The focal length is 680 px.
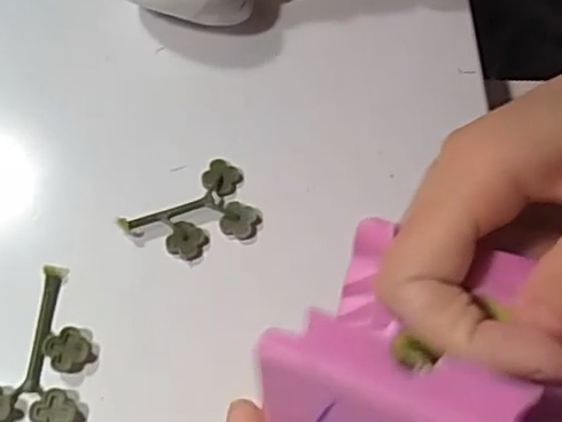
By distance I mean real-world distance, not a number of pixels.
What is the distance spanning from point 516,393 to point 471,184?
0.055 meters

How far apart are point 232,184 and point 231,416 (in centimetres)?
10.4

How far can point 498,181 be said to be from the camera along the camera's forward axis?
0.528 ft

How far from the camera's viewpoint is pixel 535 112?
6.52 inches

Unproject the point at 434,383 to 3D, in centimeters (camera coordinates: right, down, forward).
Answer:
(2.7, 3.0, 12.5)

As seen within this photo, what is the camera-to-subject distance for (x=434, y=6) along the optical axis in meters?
0.297

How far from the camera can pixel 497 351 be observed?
0.505 feet

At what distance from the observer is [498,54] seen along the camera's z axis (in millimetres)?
979

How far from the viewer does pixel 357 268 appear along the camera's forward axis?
178mm

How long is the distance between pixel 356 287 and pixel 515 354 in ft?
0.140

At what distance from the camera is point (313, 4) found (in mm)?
294

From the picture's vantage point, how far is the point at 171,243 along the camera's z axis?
249mm

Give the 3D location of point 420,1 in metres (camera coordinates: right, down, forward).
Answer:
(0.064, -0.095, 0.298)

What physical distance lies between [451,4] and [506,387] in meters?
0.219

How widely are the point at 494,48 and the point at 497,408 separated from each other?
0.942 meters

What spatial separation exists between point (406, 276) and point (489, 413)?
1.76 inches

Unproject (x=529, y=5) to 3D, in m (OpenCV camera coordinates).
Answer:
(0.424, -0.351, 1.114)

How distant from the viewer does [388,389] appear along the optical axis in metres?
0.125
